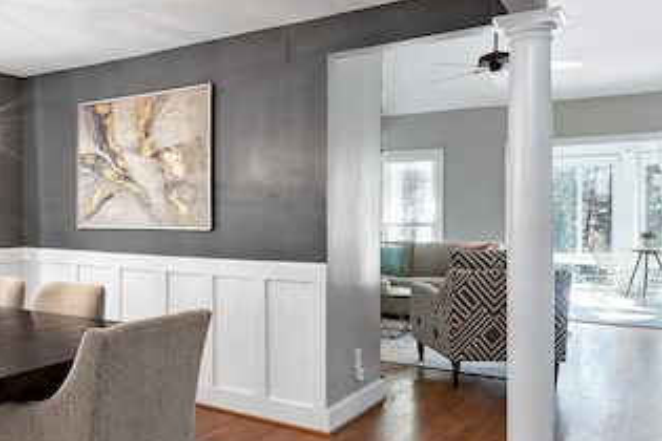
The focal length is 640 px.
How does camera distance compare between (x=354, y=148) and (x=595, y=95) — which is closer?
(x=354, y=148)

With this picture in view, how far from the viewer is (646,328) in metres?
7.38

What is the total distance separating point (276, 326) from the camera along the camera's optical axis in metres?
3.96

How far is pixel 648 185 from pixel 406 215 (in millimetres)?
2723

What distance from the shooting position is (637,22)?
581 centimetres

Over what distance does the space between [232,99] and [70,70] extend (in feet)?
5.29

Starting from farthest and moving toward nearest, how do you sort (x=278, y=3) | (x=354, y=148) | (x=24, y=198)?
(x=24, y=198)
(x=354, y=148)
(x=278, y=3)

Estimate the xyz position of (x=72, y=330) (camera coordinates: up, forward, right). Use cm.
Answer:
(-46, 251, -107)

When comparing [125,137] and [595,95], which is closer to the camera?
[125,137]

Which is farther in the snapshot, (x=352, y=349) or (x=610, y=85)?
(x=610, y=85)

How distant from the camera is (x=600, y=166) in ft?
28.5

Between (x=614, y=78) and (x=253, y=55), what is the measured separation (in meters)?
4.90

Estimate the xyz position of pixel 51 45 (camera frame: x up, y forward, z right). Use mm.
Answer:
(1205, 4108, -1900)

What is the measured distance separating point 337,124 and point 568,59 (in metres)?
3.66

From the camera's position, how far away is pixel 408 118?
9.13m

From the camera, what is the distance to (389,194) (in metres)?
9.26

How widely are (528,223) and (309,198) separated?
1.23 meters

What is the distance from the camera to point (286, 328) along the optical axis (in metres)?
3.93

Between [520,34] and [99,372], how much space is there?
8.04 feet

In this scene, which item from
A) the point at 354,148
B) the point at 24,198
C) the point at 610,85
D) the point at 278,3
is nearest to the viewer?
the point at 278,3

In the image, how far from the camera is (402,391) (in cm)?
475

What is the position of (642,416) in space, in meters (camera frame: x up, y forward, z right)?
(-1.19, 4.39, 1.82)

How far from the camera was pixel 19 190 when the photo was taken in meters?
5.04
